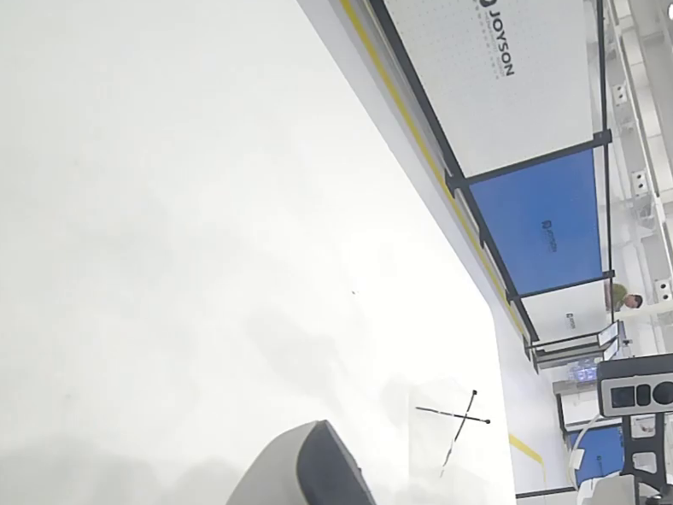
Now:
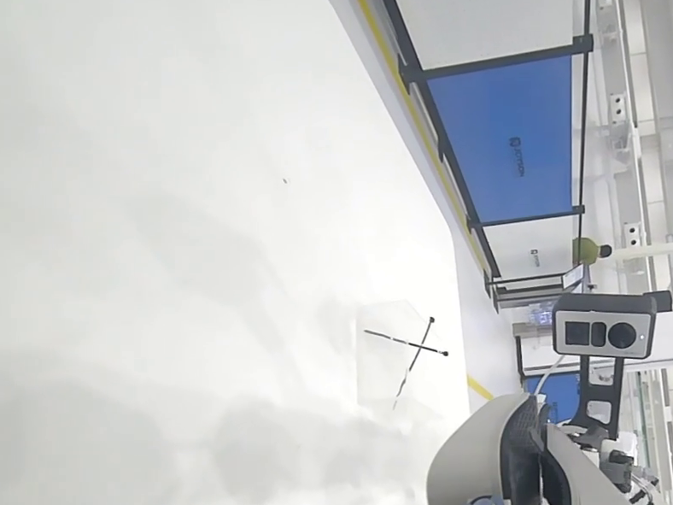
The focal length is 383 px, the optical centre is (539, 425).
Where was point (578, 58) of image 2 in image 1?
[599, 149]
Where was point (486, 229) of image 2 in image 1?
[524, 300]
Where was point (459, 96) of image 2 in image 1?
[497, 194]
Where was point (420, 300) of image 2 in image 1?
[464, 375]
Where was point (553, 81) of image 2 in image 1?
[578, 171]
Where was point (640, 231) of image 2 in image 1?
[672, 286]
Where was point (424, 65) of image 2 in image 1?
[466, 173]
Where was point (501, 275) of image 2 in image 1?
[540, 339]
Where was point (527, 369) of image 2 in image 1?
[568, 425]
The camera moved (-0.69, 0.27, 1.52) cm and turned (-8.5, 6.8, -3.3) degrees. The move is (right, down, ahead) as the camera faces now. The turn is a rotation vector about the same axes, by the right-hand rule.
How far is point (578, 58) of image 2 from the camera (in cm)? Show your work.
Match in image 1: (599, 149)
Lens distortion: small
Corrected for the turn = (599, 149) rotated by (8.5, -6.8, 3.3) degrees = (577, 60)
Shift in y = 60 - 58 = 2 px, too small to triangulate
Depth: about 197.1 cm
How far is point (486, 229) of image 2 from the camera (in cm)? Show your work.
Match in image 1: (524, 300)
Lens distortion: small
Corrected for the turn = (524, 300) rotated by (8.5, -6.8, 3.3) degrees = (485, 229)
Shift in x = 485 - 486 = -1 px, too small to triangulate
Depth: about 328.4 cm
